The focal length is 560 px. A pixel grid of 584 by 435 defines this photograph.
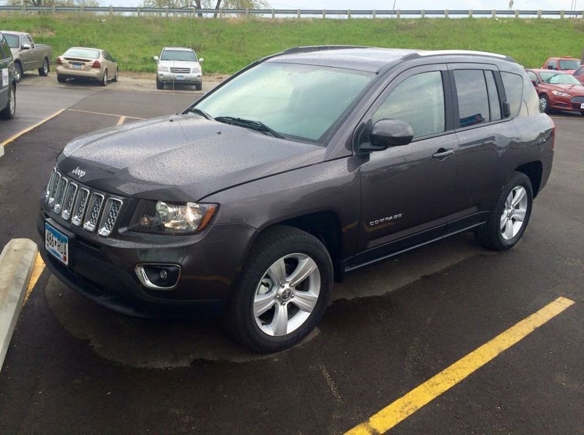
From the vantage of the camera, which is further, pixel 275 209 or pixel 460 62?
pixel 460 62

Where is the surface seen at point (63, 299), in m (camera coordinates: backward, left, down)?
(-4.03, 1.64, 0.59)

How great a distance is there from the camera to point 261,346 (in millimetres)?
3430

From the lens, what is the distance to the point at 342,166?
142 inches

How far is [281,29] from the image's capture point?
42.6 m

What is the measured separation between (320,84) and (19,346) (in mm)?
2685

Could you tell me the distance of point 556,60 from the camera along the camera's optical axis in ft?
82.9

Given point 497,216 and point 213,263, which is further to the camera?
point 497,216

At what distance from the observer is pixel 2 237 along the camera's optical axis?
5.00 meters

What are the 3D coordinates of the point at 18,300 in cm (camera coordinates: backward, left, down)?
(-381, 186, 56)

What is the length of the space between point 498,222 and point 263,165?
9.25 feet

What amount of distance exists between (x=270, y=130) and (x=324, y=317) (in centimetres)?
138

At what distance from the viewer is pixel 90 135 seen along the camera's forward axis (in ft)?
13.2

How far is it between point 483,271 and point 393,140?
2.03m

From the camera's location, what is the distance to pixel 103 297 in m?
3.22

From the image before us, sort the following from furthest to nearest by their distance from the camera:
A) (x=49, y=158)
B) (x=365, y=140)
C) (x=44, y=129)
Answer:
(x=44, y=129) → (x=49, y=158) → (x=365, y=140)

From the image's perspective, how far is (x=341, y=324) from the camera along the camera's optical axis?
3947mm

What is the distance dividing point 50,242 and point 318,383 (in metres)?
1.85

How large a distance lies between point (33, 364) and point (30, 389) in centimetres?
25

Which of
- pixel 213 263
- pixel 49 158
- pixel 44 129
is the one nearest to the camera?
pixel 213 263

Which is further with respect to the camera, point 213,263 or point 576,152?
point 576,152

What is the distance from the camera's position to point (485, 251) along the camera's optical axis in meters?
5.49

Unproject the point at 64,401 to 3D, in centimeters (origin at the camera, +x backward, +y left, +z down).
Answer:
(-296, 120, 97)
